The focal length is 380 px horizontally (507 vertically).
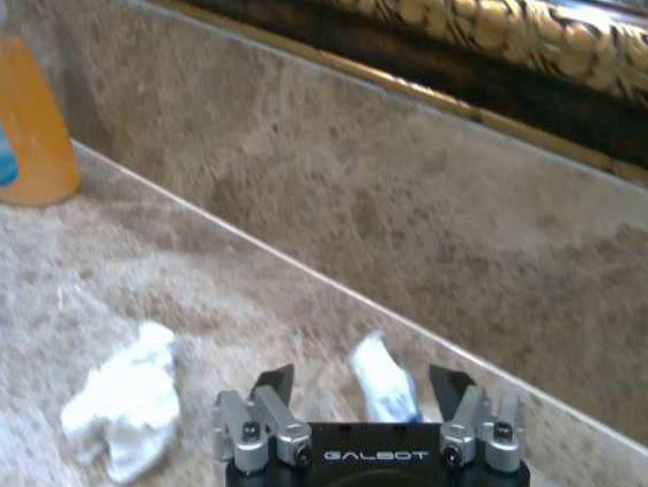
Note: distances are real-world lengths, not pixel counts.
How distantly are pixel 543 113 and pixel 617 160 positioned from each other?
0.134 feet

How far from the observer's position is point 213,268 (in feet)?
0.999

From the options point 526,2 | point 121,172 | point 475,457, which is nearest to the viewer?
point 475,457

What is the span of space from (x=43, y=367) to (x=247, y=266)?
0.139 metres

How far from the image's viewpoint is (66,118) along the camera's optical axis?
392 mm

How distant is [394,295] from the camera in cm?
28.2

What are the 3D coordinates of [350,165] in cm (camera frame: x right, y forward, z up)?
(1.9, 25.9, 4.0)

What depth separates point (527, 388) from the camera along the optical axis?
25.6 centimetres

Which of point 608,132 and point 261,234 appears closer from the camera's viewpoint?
point 608,132

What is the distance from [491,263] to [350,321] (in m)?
0.105

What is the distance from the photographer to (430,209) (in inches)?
9.60

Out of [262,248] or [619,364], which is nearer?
[619,364]

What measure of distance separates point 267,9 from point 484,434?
220mm

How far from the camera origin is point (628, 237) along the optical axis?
195 millimetres

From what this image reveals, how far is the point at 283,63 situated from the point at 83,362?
0.192 metres

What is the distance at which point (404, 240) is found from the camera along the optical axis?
0.261 meters

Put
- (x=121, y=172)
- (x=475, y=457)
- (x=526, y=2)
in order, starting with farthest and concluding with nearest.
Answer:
(x=121, y=172), (x=526, y=2), (x=475, y=457)

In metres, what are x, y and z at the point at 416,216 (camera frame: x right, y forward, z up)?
(0.062, 0.250, 0.013)

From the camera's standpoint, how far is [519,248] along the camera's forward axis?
22.5cm

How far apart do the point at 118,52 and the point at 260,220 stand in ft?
0.516

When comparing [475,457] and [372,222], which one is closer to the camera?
[475,457]

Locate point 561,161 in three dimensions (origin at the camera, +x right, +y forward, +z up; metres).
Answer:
(0.129, 0.198, 0.033)

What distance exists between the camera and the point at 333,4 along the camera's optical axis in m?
0.215
